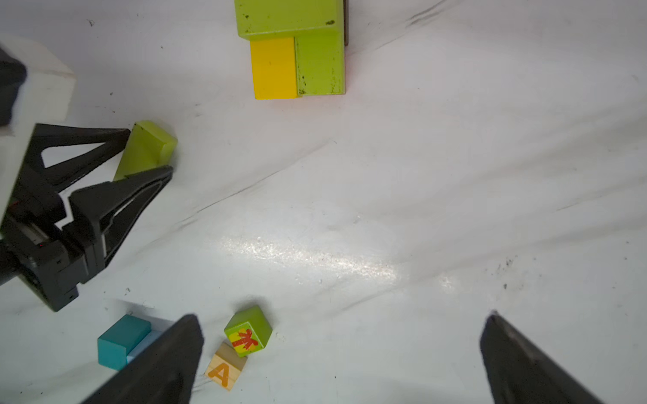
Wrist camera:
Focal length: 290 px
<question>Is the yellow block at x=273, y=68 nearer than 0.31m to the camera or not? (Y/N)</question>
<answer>Y.</answer>
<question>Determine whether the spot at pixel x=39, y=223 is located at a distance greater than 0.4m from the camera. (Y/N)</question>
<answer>N.</answer>
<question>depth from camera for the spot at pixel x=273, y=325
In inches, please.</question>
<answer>11in.</answer>
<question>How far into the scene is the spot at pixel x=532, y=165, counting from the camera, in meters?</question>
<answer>0.19m.</answer>
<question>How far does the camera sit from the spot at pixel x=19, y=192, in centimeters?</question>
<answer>17cm.</answer>
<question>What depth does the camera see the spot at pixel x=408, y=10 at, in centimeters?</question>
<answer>18cm.</answer>
